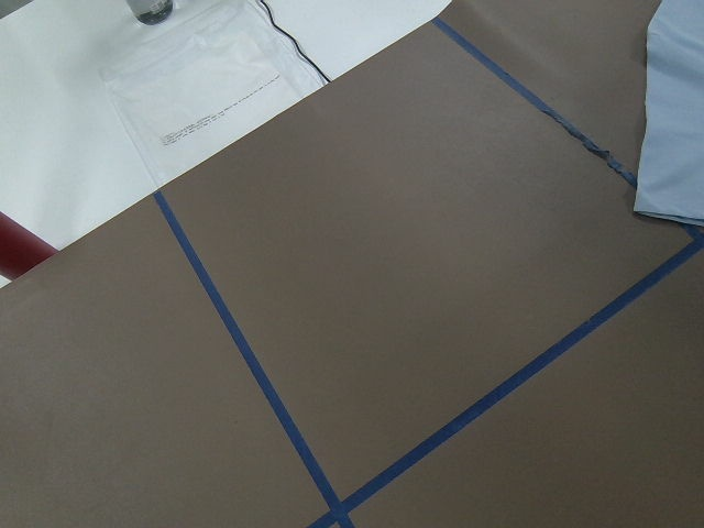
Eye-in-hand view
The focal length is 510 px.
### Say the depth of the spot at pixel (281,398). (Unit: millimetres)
464 millimetres.

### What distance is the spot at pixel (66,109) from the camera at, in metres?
0.837 metres.

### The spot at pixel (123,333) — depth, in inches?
20.4 inches.

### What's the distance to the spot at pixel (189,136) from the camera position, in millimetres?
763 millimetres.

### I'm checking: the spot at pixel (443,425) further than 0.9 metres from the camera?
No.

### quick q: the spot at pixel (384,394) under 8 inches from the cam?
No.

